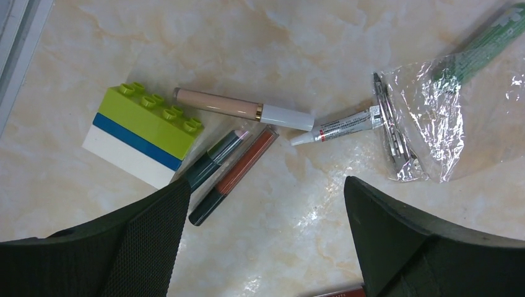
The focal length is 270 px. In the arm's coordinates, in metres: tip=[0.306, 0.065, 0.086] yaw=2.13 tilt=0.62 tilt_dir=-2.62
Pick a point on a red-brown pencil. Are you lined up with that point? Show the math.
Red-brown pencil: pixel (238, 173)
Spot straight below the gripper: (264, 153)
Gap right in the image ≈ -0.021 m
Gap up in the image ≈ -0.016 m
Image right, in the arm's axes = (cos(yaw), sin(yaw)) = (cos(2.13), sin(2.13)) = (-0.531, 0.848)
Image up, in the arm's axes = (-sin(yaw), cos(yaw)) = (-0.848, -0.531)
Move = gap right * image right + gap up * image up = -0.021 * (-0.531, 0.848) + (-0.016) * (-0.848, -0.531) = (0.025, -0.009) m
New position = tip + move = (0.306, 0.065) + (0.025, -0.009) = (0.331, 0.056) m
Length of the move = sqrt(0.025^2 + (-0.009)^2) = 0.027 m
Lined up (within 0.02 m)? 0.027 >= 0.02, so no
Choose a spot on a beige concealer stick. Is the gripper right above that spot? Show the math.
Beige concealer stick: pixel (241, 109)
Spot straight below the gripper: (264, 153)
Gap right in the image ≈ -0.017 m
Gap up in the image ≈ 0.034 m
Image right, in the arm's axes = (cos(yaw), sin(yaw)) = (cos(2.13), sin(2.13)) = (-0.531, 0.848)
Image up, in the arm's axes = (-sin(yaw), cos(yaw)) = (-0.848, -0.531)
Move = gap right * image right + gap up * image up = -0.017 * (-0.531, 0.848) + 0.034 * (-0.848, -0.531) = (-0.020, -0.032) m
New position = tip + move = (0.306, 0.065) + (-0.020, -0.032) = (0.286, 0.033) m
Length of the move = sqrt((-0.020)^2 + (-0.032)^2) = 0.038 m
Lined up (within 0.02 m)? 0.038 >= 0.02, so no
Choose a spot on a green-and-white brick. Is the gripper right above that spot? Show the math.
Green-and-white brick: pixel (139, 133)
Spot straight below the gripper: (264, 153)
Gap right in the image ≈ -0.085 m
Gap up in the image ≈ 0.021 m
Image right, in the arm's axes = (cos(yaw), sin(yaw)) = (cos(2.13), sin(2.13)) = (-0.531, 0.848)
Image up, in the arm's axes = (-sin(yaw), cos(yaw)) = (-0.848, -0.531)
Move = gap right * image right + gap up * image up = -0.085 * (-0.531, 0.848) + 0.021 * (-0.848, -0.531) = (0.027, -0.083) m
New position = tip + move = (0.306, 0.065) + (0.027, -0.083) = (0.333, -0.018) m
Length of the move = sqrt(0.027^2 + (-0.083)^2) = 0.087 m
Lined up (within 0.02 m)? 0.087 >= 0.02, so no
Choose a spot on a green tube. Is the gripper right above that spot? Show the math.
Green tube: pixel (489, 40)
Spot straight below the gripper: (264, 153)
Gap right in the image ≈ 0.152 m
Gap up in the image ≈ 0.082 m
Image right, in the arm's axes = (cos(yaw), sin(yaw)) = (cos(2.13), sin(2.13)) = (-0.531, 0.848)
Image up, in the arm's axes = (-sin(yaw), cos(yaw)) = (-0.848, -0.531)
Move = gap right * image right + gap up * image up = 0.152 * (-0.531, 0.848) + 0.082 * (-0.848, -0.531) = (-0.150, 0.085) m
New position = tip + move = (0.306, 0.065) + (-0.150, 0.085) = (0.156, 0.150) m
Length of the move = sqrt((-0.150)^2 + 0.085^2) = 0.172 m
Lined up (within 0.02 m)? 0.172 >= 0.02, so no
